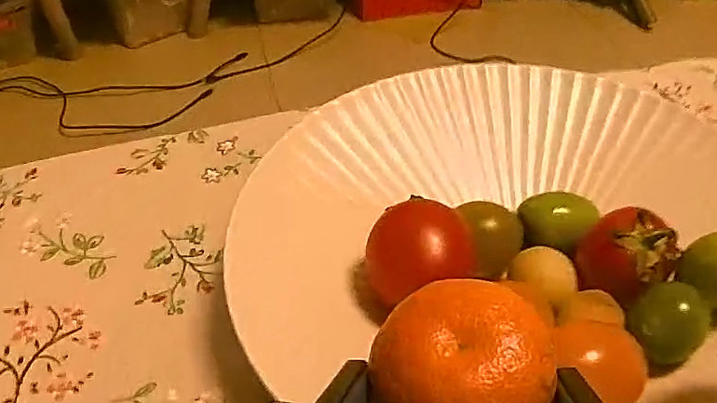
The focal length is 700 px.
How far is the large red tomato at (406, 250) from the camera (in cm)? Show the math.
Real size ≈ 3.0 cm
Edges: (365, 266), (467, 227)
Size in the image = √((467 − 365)² + (266 − 227)²) = 109 px
Depth = focal length × real size ÷ size in the image = 700 × 3.0 ÷ 109 = 19.3 cm
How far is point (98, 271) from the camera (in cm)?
21.3
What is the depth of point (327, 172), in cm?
22.1
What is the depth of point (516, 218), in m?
0.22
